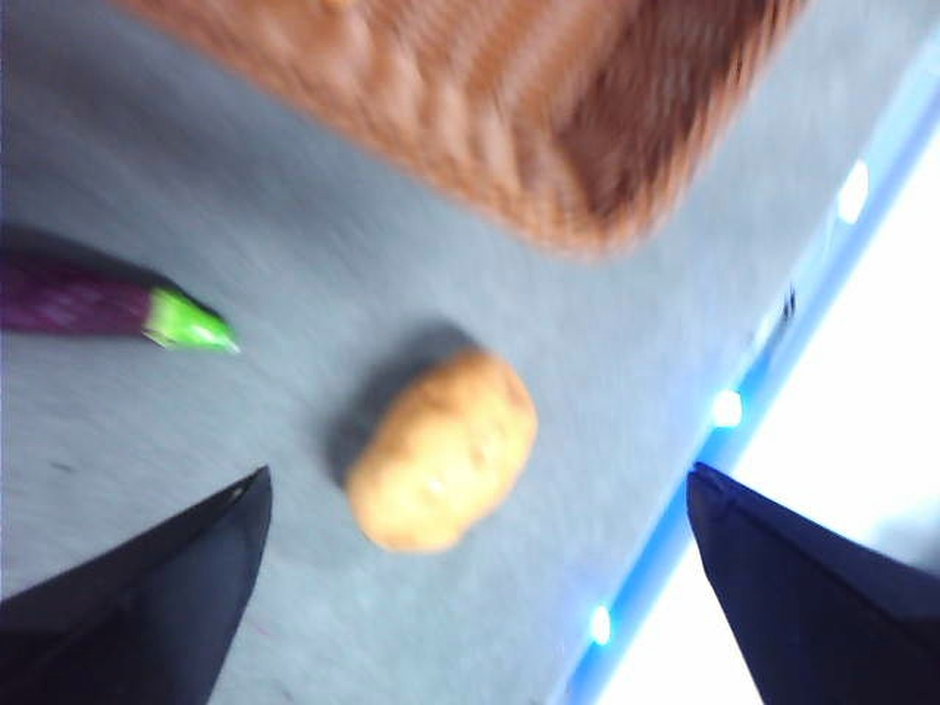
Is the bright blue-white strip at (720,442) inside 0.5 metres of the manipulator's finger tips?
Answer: yes
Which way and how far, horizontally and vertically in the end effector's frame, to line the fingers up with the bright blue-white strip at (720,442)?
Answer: 0.129 metres right and 0.099 metres down
